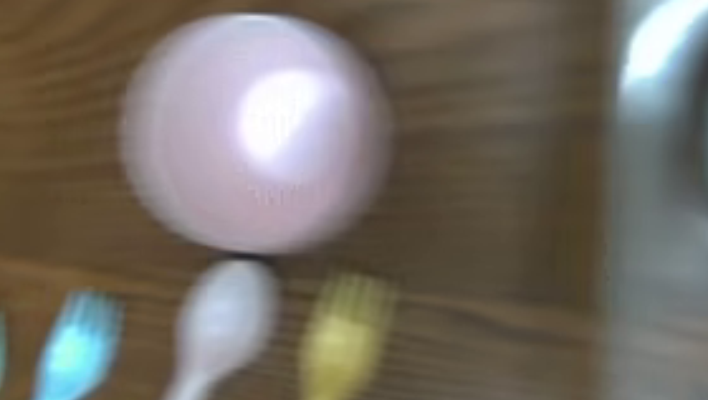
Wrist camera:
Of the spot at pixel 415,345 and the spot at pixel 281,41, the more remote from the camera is the spot at pixel 415,345.
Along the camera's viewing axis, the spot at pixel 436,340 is 34.7cm out.
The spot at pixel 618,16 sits 32.0cm from the camera.
